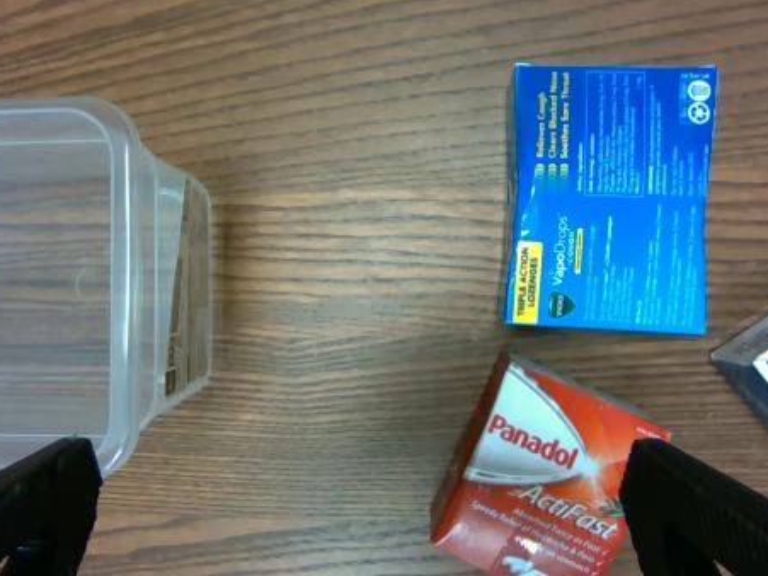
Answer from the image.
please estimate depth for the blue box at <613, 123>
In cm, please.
around 23.0 cm
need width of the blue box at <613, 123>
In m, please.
around 0.077 m
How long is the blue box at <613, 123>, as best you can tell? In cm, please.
around 11.1 cm
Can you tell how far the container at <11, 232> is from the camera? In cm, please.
around 30.3 cm
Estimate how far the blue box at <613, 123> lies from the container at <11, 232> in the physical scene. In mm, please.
around 310 mm
